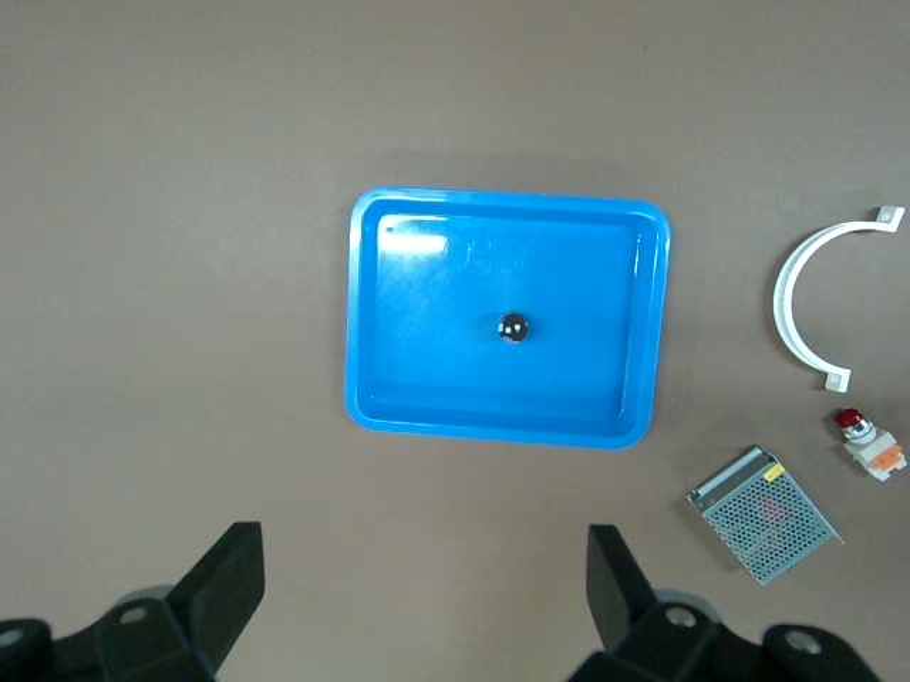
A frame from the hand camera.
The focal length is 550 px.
**Determine the physical width of the blue tray at (447, 262).**
approximately 33.4 cm

**What is the depth value of the blue tray at (447, 262)?**
approximately 61.2 cm

